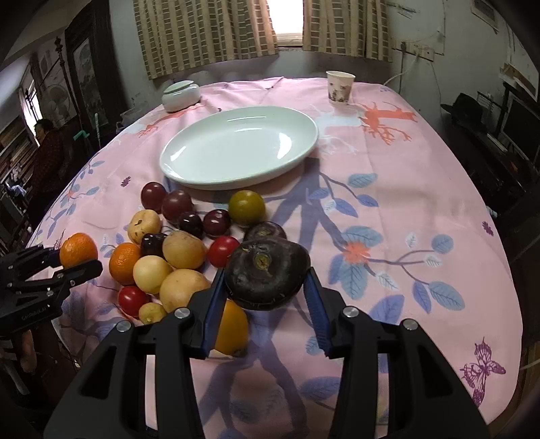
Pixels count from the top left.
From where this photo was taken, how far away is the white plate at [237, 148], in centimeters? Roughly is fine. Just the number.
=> 33
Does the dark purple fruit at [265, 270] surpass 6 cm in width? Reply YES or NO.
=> NO
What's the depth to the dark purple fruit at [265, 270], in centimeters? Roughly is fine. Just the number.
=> 10
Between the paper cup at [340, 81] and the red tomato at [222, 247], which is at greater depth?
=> paper cup
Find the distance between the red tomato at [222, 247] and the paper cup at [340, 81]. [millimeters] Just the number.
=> 470
